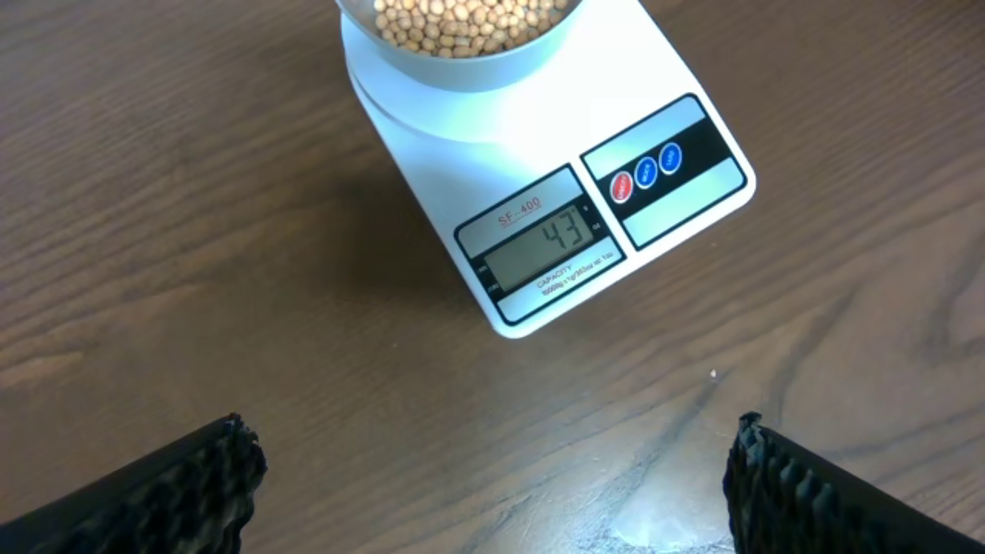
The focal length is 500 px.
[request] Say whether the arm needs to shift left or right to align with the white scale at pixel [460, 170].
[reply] left
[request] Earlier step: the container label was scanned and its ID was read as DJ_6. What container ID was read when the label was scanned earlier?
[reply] The container ID read earlier was DJ_6.
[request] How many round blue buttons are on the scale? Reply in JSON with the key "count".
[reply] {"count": 2}
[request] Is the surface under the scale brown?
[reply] Yes, the surface under the scale is brown.
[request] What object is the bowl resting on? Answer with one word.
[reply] Scale
